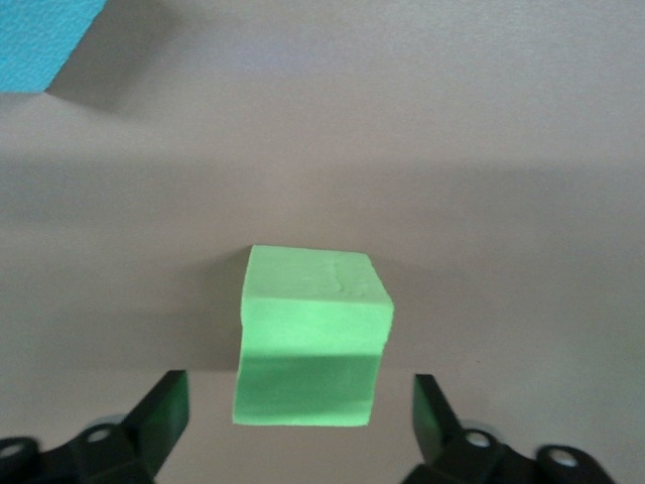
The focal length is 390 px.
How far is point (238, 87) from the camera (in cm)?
16.8
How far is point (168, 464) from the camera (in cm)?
24.8
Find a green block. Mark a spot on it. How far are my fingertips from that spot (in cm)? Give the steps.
Where the fingertips would meet: pixel (301, 394), depth ~ 16.4 cm
Green block: pixel (310, 338), depth ~ 13.3 cm
Ahead = object depth - fingertip depth = 13.3 - 16.4 = -3.1 cm
Right of the fingertips ~ 0.5 cm
Down from the fingertips ~ -3.1 cm
Total distance = sqrt(ahead**2 + right**2 + down**2) = sqrt((-3.1)**2 + 0.5**2 + (-3.1)**2) = 4.4 cm
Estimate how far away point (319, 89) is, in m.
0.17
